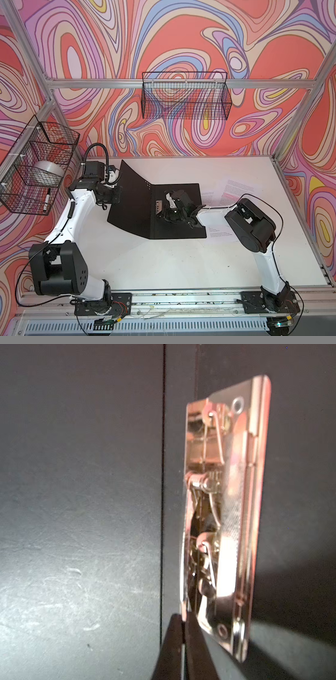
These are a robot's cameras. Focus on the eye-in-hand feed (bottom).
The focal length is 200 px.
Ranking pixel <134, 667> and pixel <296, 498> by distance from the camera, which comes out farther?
pixel <134, 667>

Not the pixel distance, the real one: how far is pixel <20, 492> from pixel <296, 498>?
around 0.125 m

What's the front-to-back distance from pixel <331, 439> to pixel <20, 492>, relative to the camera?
around 0.050 m

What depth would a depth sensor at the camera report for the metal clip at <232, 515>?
around 0.091 m

